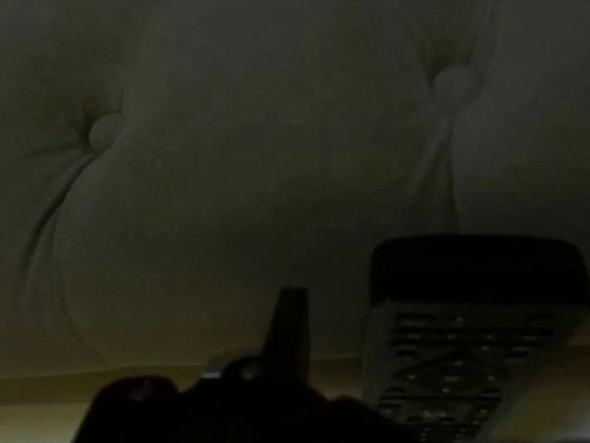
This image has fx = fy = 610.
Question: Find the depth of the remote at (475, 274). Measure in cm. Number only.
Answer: 14.0

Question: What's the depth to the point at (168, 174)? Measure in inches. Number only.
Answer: 10.0

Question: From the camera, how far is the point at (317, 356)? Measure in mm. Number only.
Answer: 243

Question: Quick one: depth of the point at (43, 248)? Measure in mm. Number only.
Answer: 264

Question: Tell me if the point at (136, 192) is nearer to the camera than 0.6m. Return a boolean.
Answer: true

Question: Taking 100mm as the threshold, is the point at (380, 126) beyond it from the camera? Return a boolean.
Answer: true

